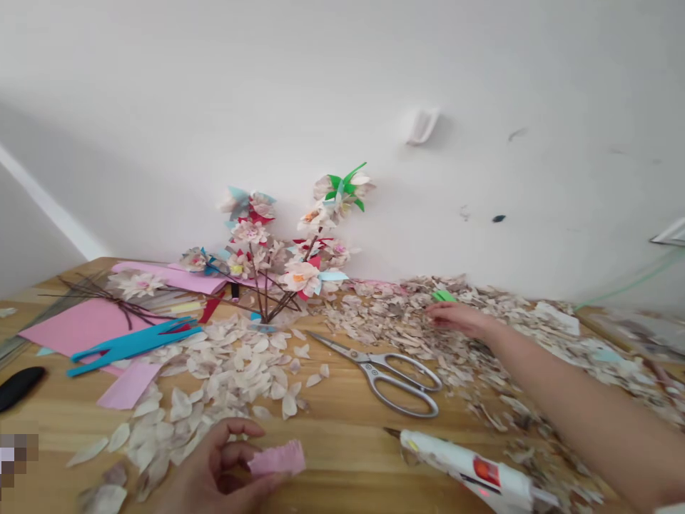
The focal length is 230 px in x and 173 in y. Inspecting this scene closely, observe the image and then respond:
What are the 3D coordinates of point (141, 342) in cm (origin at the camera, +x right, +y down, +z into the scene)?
(-28.9, 16.5, 29.4)

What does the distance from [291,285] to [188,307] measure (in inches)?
8.76

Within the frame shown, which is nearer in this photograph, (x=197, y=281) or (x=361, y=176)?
(x=361, y=176)

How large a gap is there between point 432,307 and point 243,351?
35.6 centimetres

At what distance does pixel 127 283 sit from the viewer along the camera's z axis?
0.35m

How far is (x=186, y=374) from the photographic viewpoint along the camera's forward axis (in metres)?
0.29

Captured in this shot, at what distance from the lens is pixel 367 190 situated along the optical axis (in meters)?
0.37

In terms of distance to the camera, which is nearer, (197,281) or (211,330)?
(211,330)

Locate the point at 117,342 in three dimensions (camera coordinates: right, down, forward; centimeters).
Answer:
(-31.8, 16.0, 28.3)

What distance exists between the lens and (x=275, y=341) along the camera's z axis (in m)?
0.36

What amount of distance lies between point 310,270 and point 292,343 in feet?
0.54

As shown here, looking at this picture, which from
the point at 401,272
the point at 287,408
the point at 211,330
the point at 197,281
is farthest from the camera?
the point at 401,272

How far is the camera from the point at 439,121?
0.38m

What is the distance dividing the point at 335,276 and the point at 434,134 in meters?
0.35

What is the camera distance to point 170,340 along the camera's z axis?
0.31 m

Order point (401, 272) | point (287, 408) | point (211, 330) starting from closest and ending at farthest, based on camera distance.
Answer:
point (287, 408) → point (211, 330) → point (401, 272)

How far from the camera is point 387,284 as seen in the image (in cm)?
59.6

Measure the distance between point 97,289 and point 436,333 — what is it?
667mm

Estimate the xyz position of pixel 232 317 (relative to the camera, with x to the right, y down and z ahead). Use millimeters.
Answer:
(-203, 148, 395)

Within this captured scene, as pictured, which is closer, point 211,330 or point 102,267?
point 211,330

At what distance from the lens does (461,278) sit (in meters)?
0.61

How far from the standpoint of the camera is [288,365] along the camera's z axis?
33.3cm

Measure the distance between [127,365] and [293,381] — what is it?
0.743 feet
